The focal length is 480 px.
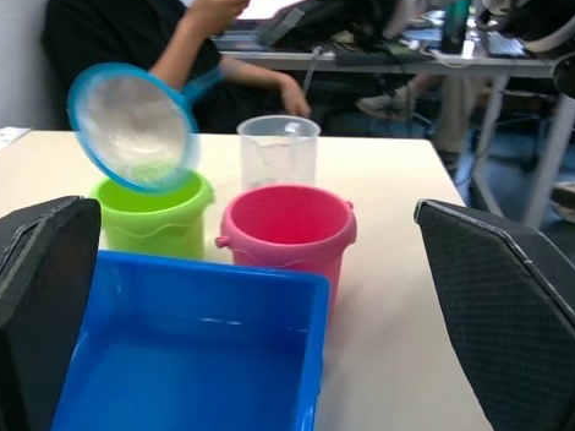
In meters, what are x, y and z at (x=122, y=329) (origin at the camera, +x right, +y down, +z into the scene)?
(-0.134, 0.093, 0.383)

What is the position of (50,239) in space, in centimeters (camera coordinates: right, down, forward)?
(-3.5, 0.4, 6.9)

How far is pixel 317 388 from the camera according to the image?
0.884ft

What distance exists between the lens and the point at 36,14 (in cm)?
90.9

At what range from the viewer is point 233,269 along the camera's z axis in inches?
13.83

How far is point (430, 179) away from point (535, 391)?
61.9cm

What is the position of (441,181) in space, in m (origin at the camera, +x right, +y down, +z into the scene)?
(0.203, -0.046, 0.655)

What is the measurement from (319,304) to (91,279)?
244 mm

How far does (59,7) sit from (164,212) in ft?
2.238

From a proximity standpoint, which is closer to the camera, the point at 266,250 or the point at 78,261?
the point at 78,261

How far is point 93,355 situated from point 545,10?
0.444m

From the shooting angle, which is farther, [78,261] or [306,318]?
[306,318]

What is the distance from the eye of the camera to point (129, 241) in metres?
0.400

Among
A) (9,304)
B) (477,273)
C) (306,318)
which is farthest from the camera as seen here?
(306,318)

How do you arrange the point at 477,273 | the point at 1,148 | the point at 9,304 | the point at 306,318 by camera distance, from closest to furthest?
the point at 9,304
the point at 477,273
the point at 306,318
the point at 1,148

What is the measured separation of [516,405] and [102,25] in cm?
96.4

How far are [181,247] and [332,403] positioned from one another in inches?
7.11

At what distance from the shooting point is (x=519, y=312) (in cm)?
7.2

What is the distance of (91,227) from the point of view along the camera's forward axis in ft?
0.296

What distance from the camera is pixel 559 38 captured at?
40.0 centimetres

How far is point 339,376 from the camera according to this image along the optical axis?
1.152ft

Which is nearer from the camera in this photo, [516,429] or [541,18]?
[516,429]

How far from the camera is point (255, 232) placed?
1.401ft
